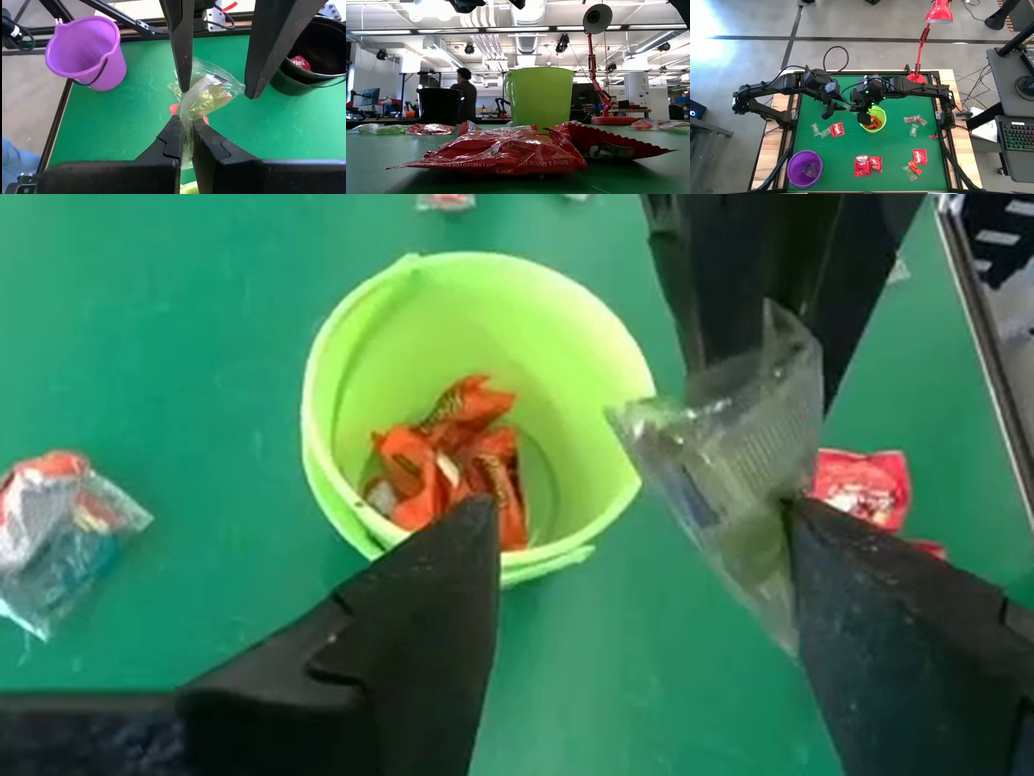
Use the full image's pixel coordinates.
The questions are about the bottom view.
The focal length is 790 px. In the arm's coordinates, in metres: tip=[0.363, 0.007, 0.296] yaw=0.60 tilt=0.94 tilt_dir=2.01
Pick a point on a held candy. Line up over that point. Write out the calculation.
Held candy: at (725, 445)
Spot straight below the gripper: (646, 530)
Error right in the picture: about 0.006 m
Error up in the picture: about 0.005 m
Picture right, in the arm's axes = (cos(yaw), sin(yaw)) = (cos(0.60), sin(0.60)) = (0.825, 0.565)
Picture up, in the arm's axes = (-sin(yaw), cos(yaw)) = (-0.565, 0.825)
Move = error right * picture right + error up * picture up = 0.006 * (0.825, 0.565) + 0.005 * (-0.565, 0.825) = (0.002, 0.008) m
Goal = tip + move = (0.363, 0.007) + (0.002, 0.008) = (0.365, 0.015) m
Distance to move = sqrt(0.002^2 + 0.008^2) = 0.008 m
Lined up before the move (within 0.02 m)? 0.008 < 0.02, so yes
